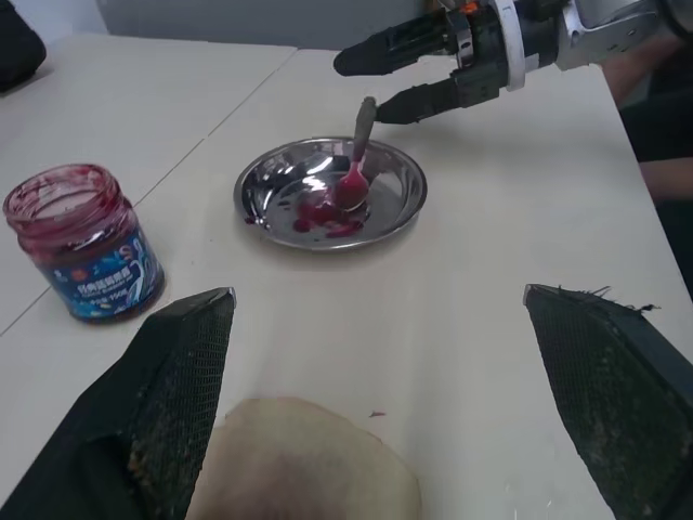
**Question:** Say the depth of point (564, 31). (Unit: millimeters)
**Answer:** 268

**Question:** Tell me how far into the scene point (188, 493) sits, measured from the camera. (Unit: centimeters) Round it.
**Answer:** 7

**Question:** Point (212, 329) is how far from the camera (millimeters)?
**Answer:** 88

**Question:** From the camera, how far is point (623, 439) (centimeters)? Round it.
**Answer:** 7

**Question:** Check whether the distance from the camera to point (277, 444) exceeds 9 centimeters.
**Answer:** Yes.

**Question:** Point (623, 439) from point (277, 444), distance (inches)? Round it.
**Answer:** 6

